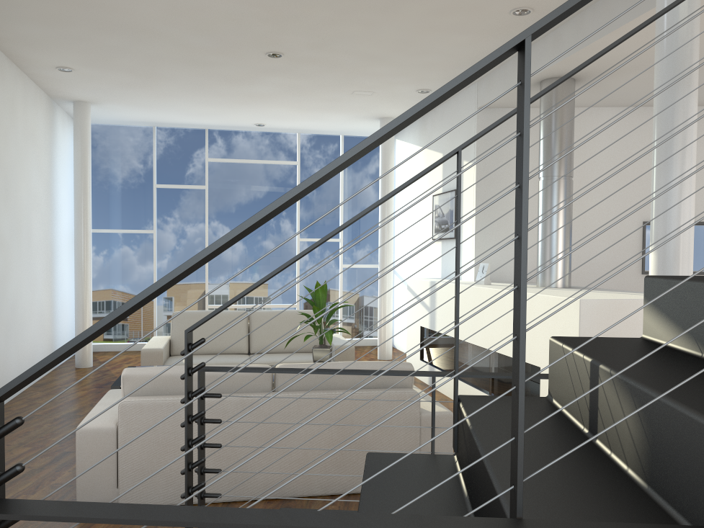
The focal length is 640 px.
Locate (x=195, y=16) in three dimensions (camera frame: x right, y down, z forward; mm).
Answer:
(-894, -1417, 3679)

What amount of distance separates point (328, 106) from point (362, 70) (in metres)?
1.18

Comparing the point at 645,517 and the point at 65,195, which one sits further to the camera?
the point at 65,195

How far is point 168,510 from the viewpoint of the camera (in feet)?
2.72

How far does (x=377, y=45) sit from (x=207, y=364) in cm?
256

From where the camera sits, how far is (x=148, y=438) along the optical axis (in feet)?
8.49

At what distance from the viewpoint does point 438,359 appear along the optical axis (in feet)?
16.3

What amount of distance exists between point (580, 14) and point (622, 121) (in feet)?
5.24

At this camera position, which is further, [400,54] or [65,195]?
[65,195]

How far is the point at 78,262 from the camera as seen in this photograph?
5.75 metres

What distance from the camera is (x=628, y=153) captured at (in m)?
4.95

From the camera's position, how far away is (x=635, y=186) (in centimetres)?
495

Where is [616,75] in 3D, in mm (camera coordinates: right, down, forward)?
(1684, -1197, 4112)

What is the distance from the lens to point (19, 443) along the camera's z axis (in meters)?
3.46

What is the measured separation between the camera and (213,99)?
223 inches

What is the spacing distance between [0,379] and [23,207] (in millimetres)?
1332

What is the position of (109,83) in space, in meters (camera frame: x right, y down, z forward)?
(-1.94, -1.44, 5.12)

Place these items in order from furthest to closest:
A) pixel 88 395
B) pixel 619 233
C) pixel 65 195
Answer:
pixel 65 195
pixel 619 233
pixel 88 395

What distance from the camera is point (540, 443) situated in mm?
1294

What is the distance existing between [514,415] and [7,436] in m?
3.57

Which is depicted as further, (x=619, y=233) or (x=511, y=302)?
(x=619, y=233)

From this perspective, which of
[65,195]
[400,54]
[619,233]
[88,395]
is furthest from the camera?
[65,195]

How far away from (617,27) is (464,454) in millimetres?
2633
